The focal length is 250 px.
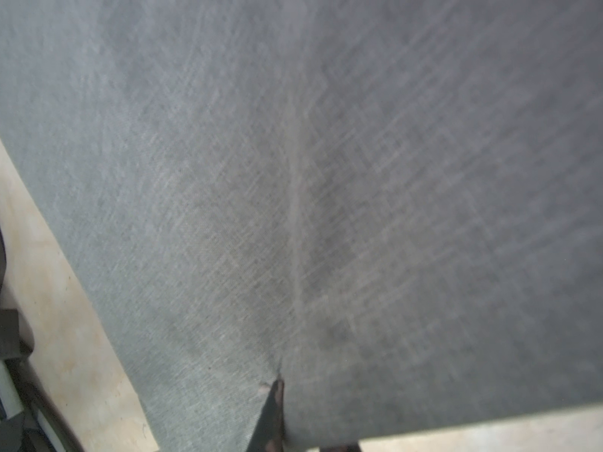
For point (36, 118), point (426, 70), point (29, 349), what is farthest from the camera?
point (29, 349)

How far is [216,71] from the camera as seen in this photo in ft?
0.274

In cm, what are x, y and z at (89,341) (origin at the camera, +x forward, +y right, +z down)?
(23.1, -19.5, 9.9)

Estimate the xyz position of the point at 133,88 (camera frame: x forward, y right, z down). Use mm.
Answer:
(98, -63, -48)

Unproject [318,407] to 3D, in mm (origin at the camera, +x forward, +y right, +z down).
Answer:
(85, 6, 58)

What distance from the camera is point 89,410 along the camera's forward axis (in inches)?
10.29

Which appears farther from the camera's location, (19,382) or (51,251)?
(19,382)

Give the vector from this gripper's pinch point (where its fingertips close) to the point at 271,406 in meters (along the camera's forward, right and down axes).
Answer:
(-0.019, -0.011, -0.003)

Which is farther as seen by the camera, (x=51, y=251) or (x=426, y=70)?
(x=51, y=251)

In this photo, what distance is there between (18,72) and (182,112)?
0.328ft

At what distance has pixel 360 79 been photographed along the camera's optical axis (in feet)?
0.233

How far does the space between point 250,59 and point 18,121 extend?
5.56 inches

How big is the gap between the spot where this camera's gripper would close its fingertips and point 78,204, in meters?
0.140

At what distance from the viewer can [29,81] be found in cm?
12.1

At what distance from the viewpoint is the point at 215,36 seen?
3.19 inches

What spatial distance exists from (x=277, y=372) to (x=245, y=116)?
93mm

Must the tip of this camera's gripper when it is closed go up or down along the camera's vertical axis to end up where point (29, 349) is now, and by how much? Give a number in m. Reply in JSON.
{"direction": "down", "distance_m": 0.084}

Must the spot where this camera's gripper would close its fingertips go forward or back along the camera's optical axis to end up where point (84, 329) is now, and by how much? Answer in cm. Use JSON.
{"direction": "forward", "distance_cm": 13.7}

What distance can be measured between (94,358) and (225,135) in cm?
26.4

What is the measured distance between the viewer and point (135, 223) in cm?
11.4

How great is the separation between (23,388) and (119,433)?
7.14 inches

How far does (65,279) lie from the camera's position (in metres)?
0.227

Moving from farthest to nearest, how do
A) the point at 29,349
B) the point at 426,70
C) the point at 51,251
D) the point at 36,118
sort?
the point at 29,349 → the point at 51,251 → the point at 36,118 → the point at 426,70

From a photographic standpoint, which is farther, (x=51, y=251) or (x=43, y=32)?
(x=51, y=251)

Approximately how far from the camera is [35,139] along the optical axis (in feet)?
0.438

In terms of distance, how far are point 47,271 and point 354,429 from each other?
30.8 centimetres

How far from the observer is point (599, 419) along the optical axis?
76 millimetres
